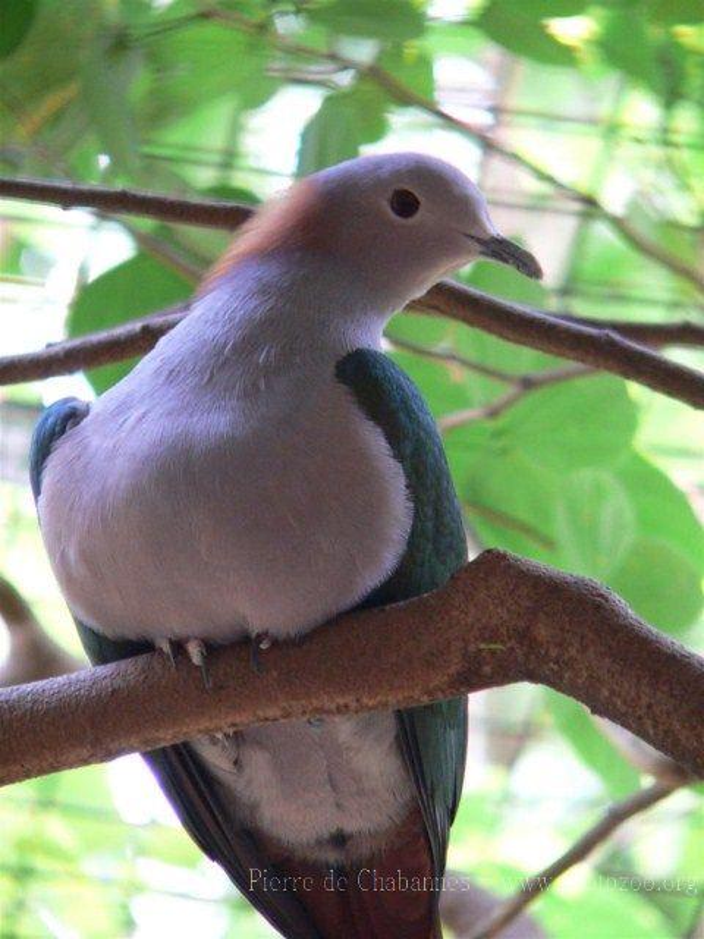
Query: Not the pixel distance, the real one: how far is the bird at column 283, row 534 from the surface at column 239, row 254 (millimeters)? A rough figure will do.
Result: 163 mm.
Query: What's the depth of the bird in this frame (millimeters)? A rough figure will do.
Result: 721 mm.
Query: Need depth of the surface at column 402, row 725 from the camera. Report lengths in millimeters. A rough figure will do.
Result: 772 mm.
Query: Find the distance between the surface at column 414, row 429 and the camera. Report lengths in millimeters. A rough figure will do.
Result: 763 mm.
Query: Depth of the surface at column 427, row 772 from the viewer (millimeters)? A rough figure will do.
Result: 775 mm.
Query: The surface at column 239, row 254 is how far from the camera (millimeters)? A rough figure will do.
Result: 839 mm.
Query: Compute the norm of the vector from the surface at column 427, row 772 to the surface at column 402, row 725. Report lengths in millimeters. A rough figure will do.
Result: 21 mm.
